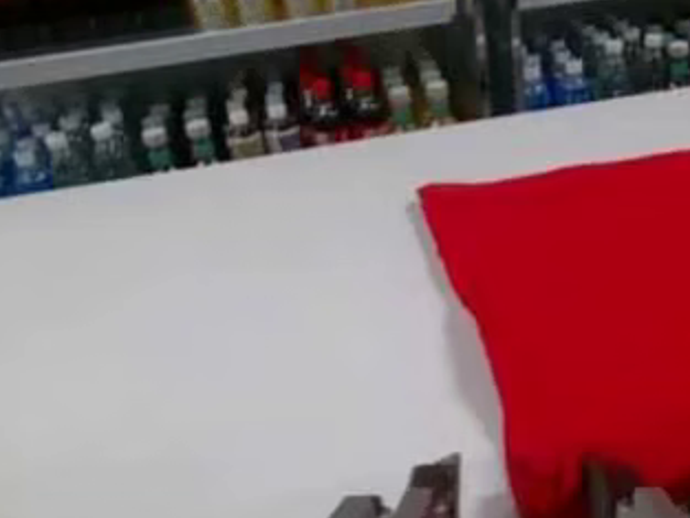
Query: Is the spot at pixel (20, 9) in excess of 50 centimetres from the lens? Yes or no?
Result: yes
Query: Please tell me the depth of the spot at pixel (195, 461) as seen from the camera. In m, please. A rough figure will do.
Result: Close to 0.30 metres.
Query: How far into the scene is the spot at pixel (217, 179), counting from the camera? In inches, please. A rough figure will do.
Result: 21 inches from the camera.
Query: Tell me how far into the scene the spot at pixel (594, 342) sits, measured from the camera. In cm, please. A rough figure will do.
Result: It's roughly 32 centimetres from the lens.
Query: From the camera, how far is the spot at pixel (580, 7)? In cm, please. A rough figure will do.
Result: Roughly 147 centimetres from the viewpoint.
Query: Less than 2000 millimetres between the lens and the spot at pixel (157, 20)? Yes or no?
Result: yes
